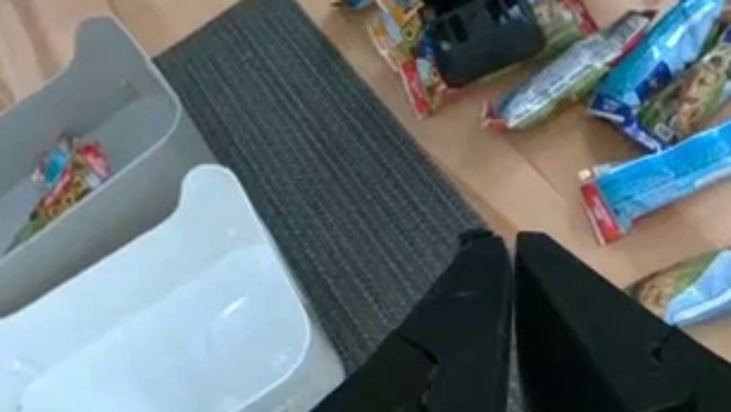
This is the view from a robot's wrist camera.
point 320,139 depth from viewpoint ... 52 centimetres
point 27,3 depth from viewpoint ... 69 centimetres
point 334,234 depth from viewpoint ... 48 centimetres
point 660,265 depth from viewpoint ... 41 centimetres
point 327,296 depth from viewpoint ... 47 centimetres
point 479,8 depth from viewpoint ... 40 centimetres
